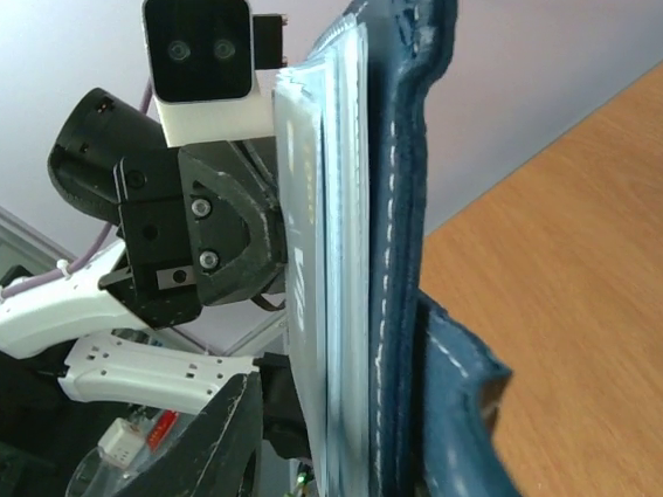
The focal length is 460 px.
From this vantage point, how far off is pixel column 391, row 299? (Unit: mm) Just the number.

64

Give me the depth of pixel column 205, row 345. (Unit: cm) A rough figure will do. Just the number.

83

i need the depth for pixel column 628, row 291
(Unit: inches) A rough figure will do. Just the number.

17

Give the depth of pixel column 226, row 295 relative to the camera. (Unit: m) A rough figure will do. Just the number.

0.17

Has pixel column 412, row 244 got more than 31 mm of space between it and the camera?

yep

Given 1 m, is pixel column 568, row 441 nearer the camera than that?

yep

